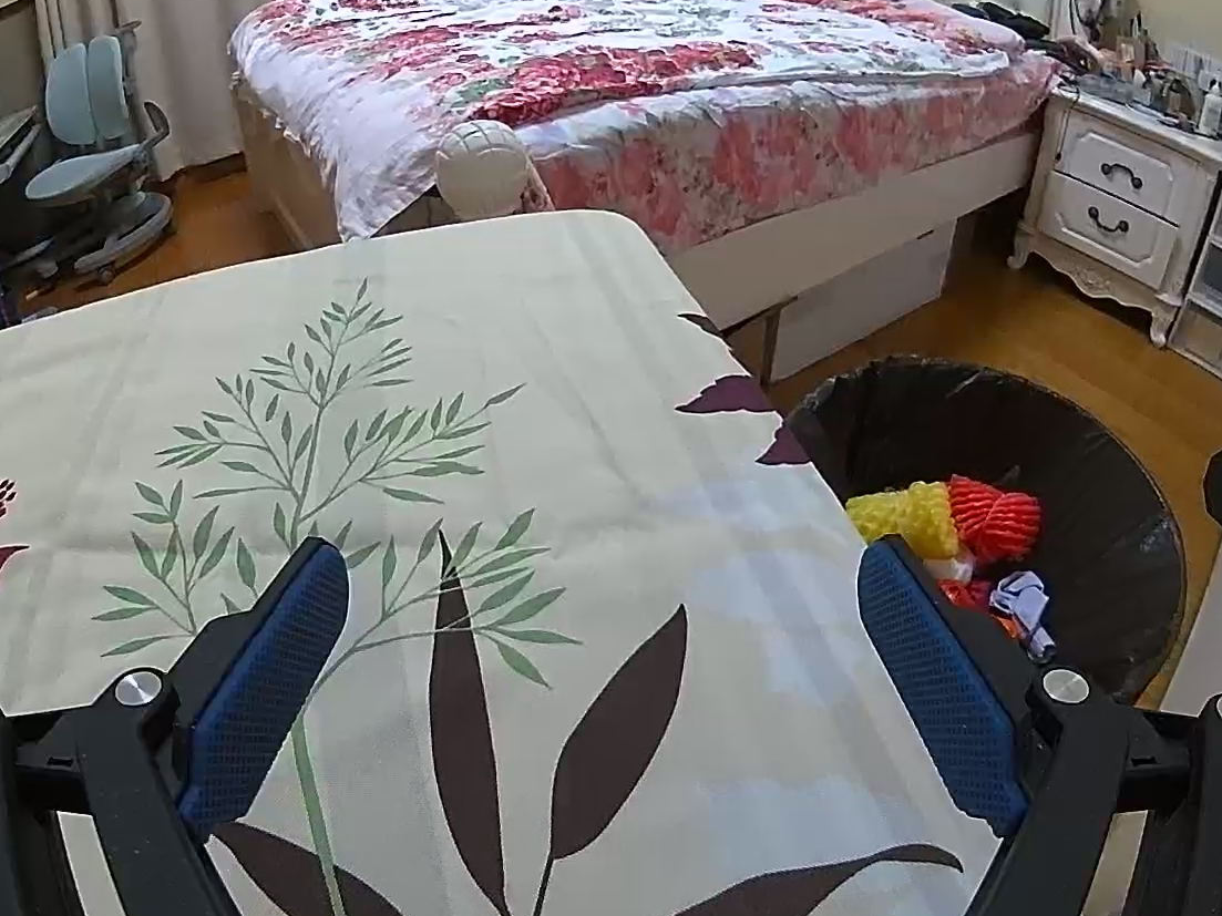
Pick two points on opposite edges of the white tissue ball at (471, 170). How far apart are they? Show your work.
Actual size ≈ 9.1 cm
Edges: (437, 176), (529, 161)
Size in the image = √((529 − 437)² + (176 − 161)²) = 93 px
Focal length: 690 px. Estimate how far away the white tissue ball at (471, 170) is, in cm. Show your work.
Distance from the camera = focal length × actual size ÷ size in the image = 690 × 9.1 ÷ 93 = 67.5 cm
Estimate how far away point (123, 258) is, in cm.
191.3
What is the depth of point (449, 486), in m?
0.262
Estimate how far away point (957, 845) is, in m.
0.143
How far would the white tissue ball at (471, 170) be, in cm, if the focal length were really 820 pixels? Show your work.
Distance from the camera = focal length × actual size ÷ size in the image = 820 × 9.1 ÷ 93 = 80.2 cm
